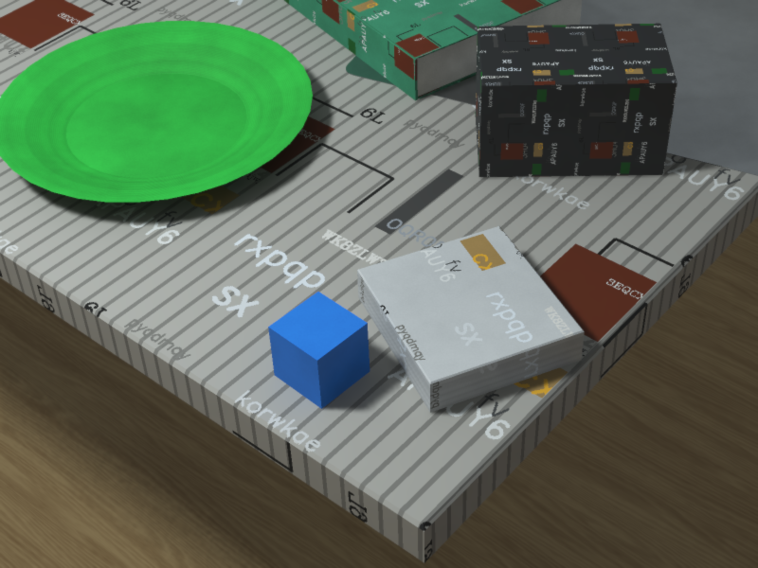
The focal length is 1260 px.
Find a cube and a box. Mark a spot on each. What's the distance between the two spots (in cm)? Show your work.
Cube: pixel (319, 349), depth ≈ 63.8 cm
Box: pixel (573, 99), depth ≈ 75.7 cm
Gap across the image ≈ 20.7 cm
Depth gap = 75.7 - 63.8 = 11.9 cm
Total distance = √(gap across the image² + depth gap²) = √(20.7² + 11.9²) = 23.9 cm
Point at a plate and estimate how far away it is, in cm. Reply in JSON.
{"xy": [153, 111], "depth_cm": 85.9}
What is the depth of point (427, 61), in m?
0.853
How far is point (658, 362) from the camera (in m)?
1.610
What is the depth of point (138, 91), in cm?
87.8
